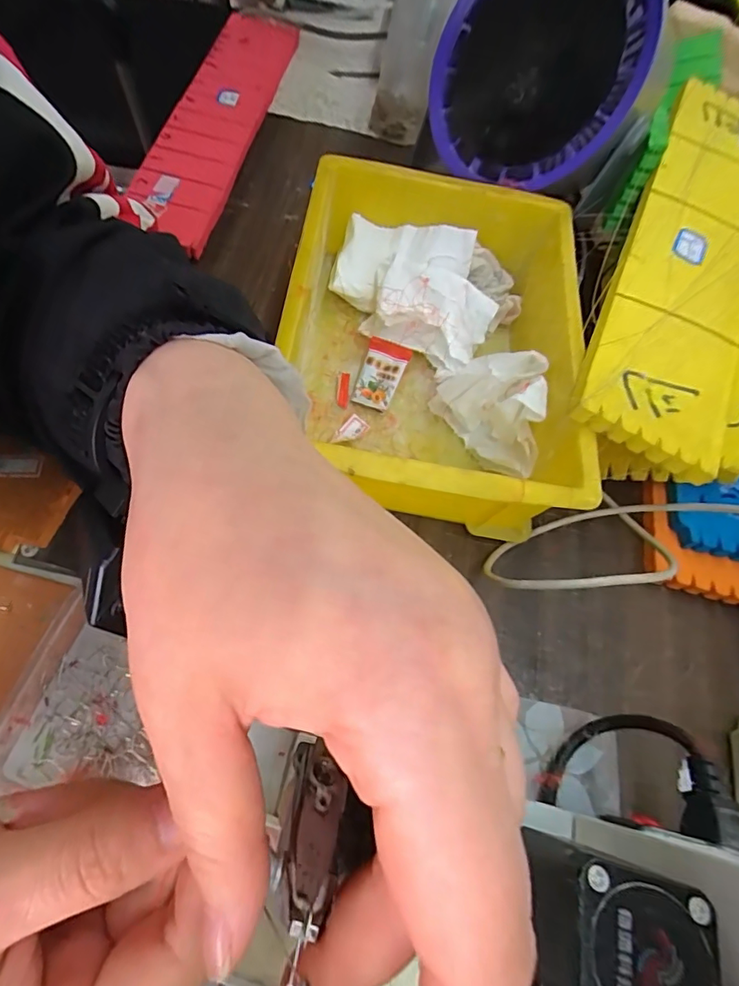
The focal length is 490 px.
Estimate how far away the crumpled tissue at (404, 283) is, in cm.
35.8
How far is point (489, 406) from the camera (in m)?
0.296
